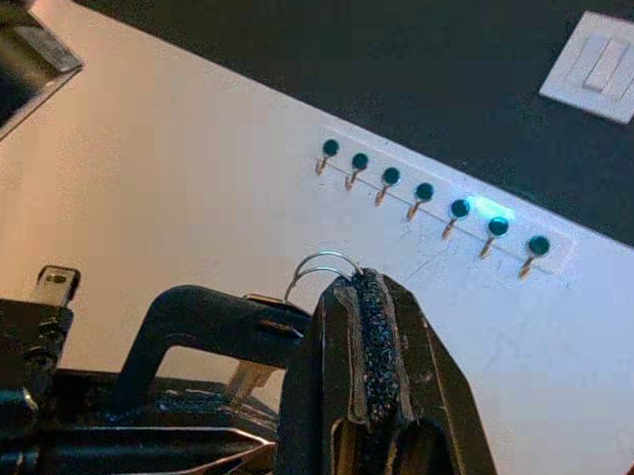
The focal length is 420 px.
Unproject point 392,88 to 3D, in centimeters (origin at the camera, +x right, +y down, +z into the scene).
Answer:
(8.8, -17.4, 48.4)

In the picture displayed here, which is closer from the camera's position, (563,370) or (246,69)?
(563,370)

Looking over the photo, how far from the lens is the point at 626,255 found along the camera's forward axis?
36.6 centimetres

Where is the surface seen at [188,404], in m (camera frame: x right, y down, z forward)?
(-0.036, 0.047, 0.117)

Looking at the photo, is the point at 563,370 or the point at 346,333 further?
the point at 563,370

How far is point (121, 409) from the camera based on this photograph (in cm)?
10.8

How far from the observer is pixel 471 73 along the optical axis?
440mm

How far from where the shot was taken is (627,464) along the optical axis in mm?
358

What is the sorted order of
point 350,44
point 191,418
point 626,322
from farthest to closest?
point 350,44 > point 626,322 > point 191,418

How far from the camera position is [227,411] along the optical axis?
0.120 m

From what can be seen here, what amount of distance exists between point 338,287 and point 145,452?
6.7 centimetres

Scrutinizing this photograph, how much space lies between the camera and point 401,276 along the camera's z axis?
1.487 ft

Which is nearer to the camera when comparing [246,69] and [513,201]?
[513,201]

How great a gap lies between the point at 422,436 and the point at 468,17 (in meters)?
0.487

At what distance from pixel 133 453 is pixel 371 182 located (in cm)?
41.2

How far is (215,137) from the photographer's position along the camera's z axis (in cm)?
59.1

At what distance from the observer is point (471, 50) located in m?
0.441

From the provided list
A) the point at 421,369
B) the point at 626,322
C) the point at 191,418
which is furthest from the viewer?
the point at 626,322

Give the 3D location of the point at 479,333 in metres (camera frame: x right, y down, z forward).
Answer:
(0.162, 0.096, 0.415)

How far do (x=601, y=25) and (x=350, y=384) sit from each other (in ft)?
1.517

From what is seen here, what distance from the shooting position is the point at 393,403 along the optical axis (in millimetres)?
68

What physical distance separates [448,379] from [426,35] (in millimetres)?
479

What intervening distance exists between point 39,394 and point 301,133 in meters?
0.469
